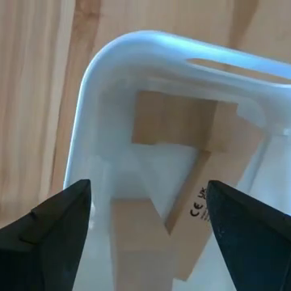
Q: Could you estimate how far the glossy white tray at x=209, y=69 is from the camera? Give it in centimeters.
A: 17.4 cm
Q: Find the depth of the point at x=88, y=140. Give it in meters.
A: 0.175 m
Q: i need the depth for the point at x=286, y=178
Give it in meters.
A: 0.204 m
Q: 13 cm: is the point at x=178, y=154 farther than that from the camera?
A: yes
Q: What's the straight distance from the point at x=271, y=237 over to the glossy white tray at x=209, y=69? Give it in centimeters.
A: 12.8 cm
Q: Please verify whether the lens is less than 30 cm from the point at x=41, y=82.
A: yes
